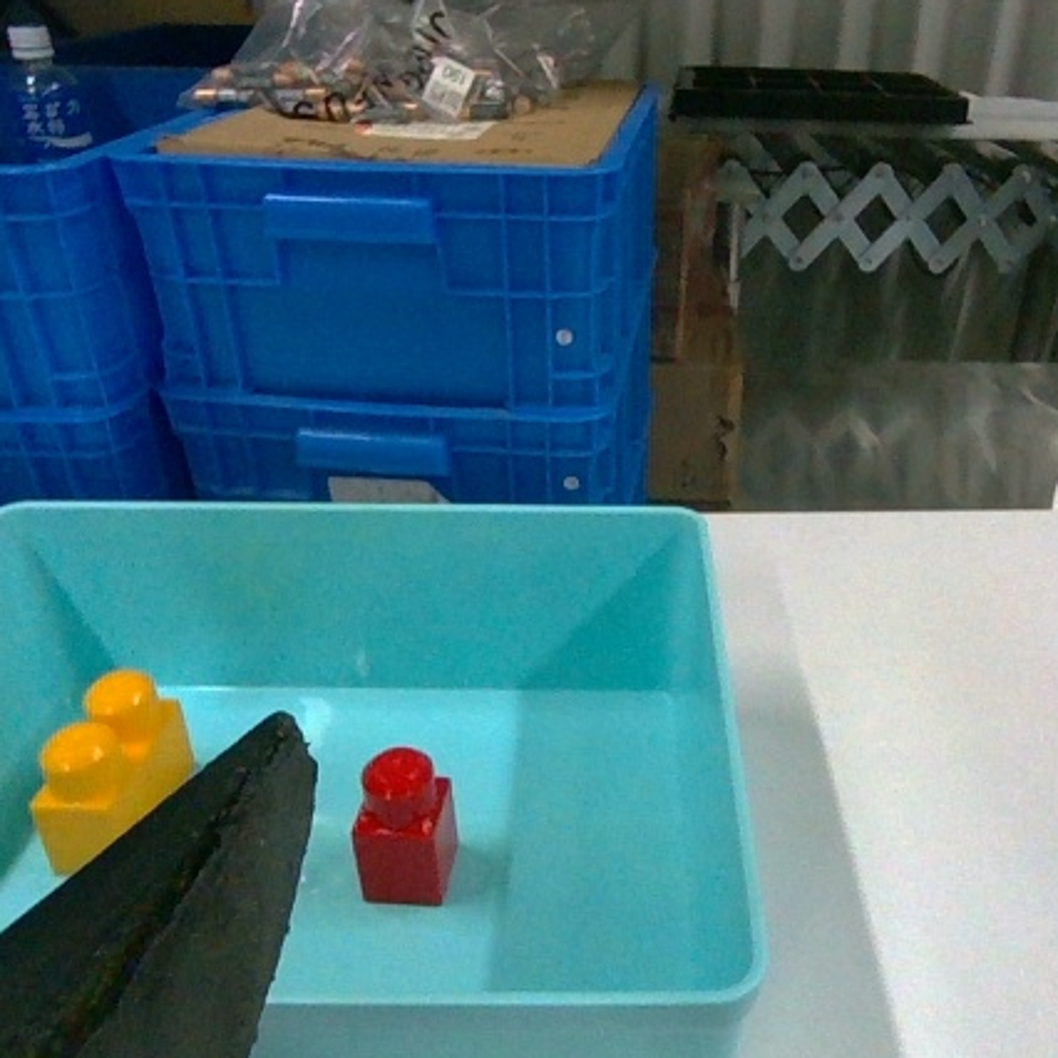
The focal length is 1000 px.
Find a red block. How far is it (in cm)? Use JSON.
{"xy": [403, 833], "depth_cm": 35.6}
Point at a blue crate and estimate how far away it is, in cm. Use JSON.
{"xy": [309, 279], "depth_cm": 62.7}
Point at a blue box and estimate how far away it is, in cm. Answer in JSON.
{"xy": [537, 646], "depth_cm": 47.0}
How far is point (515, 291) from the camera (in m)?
0.62
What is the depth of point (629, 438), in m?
0.83
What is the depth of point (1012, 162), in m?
1.50
